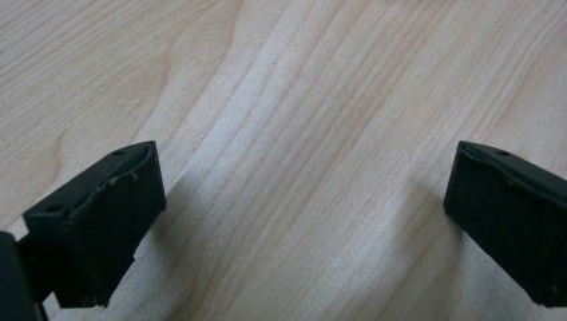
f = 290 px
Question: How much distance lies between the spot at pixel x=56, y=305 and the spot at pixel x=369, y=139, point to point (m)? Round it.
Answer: 0.10 m

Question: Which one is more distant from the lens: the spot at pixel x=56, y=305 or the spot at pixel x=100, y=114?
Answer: the spot at pixel x=100, y=114

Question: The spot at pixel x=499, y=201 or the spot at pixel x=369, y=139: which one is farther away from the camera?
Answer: the spot at pixel x=369, y=139

